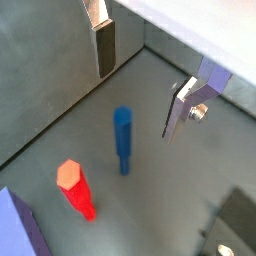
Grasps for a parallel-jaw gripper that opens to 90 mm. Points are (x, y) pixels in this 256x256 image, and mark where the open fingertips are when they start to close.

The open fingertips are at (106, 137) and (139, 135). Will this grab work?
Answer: Yes

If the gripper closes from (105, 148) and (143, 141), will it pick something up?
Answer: Yes

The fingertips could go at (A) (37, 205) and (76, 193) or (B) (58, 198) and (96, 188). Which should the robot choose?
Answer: B

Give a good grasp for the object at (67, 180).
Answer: [[58, 210], [95, 174]]

